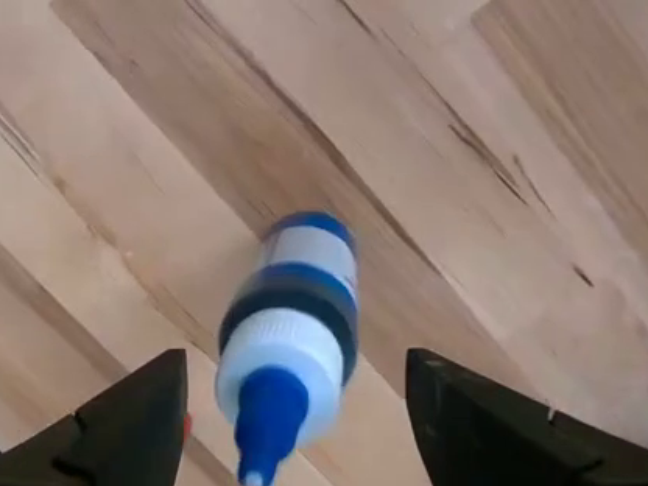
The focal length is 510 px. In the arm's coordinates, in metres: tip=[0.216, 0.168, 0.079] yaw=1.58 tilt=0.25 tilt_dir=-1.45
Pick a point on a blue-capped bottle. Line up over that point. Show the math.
Blue-capped bottle: at (288, 324)
Going straight down, the gripper lands at: (301, 367)
Gap right in the picture ≈ -0.004 m
Gap up in the picture ≈ 0.007 m
Picture right, in the arm's axes = (cos(yaw), sin(yaw)) = (cos(1.58), sin(1.58)) = (-0.009, 1.000)
Picture up, in the arm's axes = (-sin(yaw), cos(yaw)) = (-1.000, -0.009)
Move = gap right × picture right + gap up × picture up = -0.004 × (-0.009, 1.000) + 0.007 × (-1.000, -0.009) = (-0.007, -0.004) m
New position = tip + move = (0.216, 0.168) + (-0.007, -0.004) = (0.209, 0.164) m
Length of the move = √((-0.007)² + (-0.004)²) = 0.008 m
Lined up to begin with (within 0.02 m)? 0.008 < 0.02, so yes
